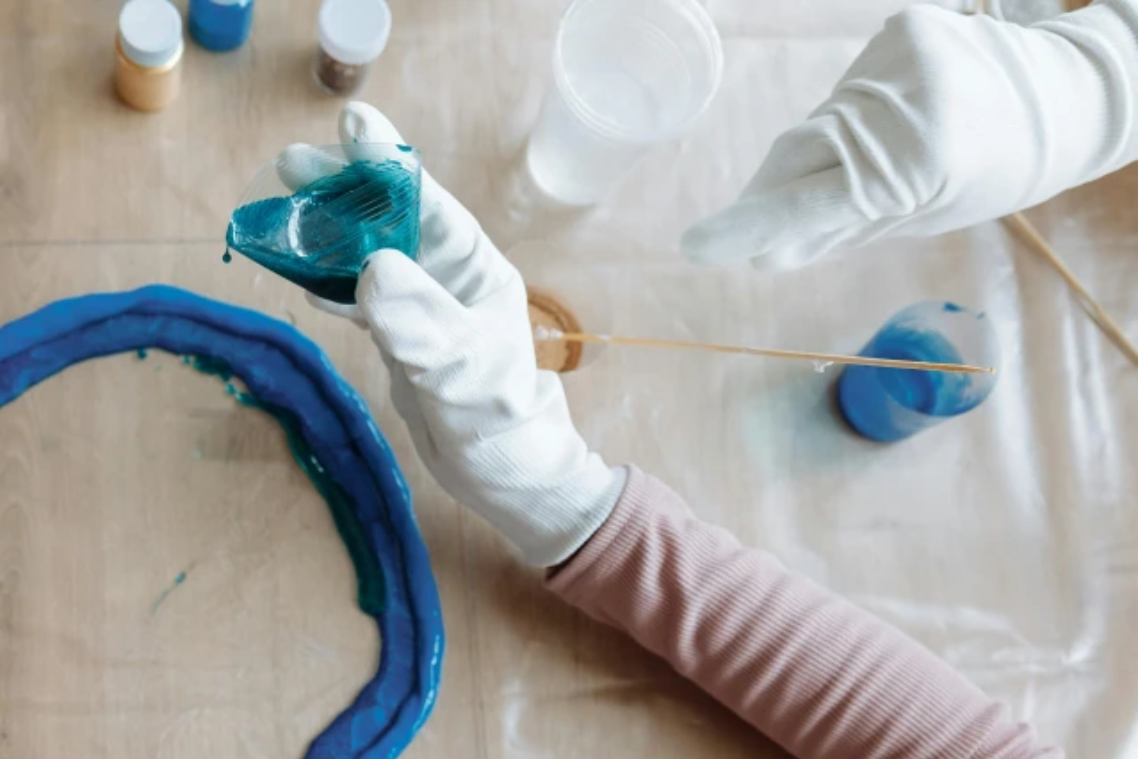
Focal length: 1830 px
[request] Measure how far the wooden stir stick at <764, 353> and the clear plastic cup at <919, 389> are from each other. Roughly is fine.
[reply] Approx. 90 millimeters
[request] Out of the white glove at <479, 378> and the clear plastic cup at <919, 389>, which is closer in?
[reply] The white glove
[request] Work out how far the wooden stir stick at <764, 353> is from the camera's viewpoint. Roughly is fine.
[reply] Approx. 826 millimeters
